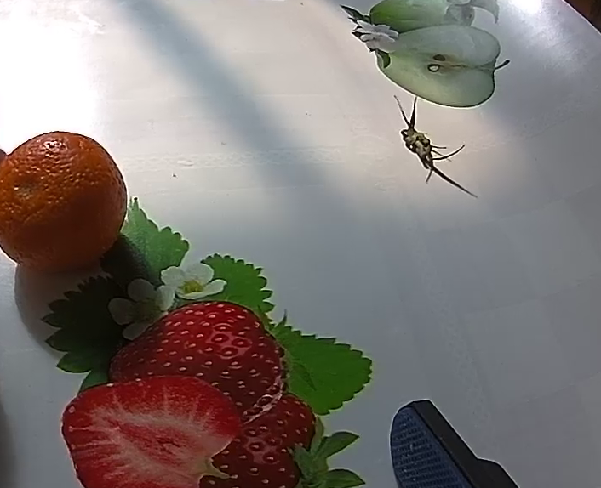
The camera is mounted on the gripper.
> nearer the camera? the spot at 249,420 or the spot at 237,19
The spot at 249,420
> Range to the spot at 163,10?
About 21.7 centimetres
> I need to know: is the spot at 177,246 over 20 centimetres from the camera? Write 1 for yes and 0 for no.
0
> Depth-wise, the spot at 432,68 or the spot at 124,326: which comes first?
The spot at 124,326
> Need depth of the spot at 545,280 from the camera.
About 15.8 centimetres
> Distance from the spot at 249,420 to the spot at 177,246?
About 5.2 centimetres
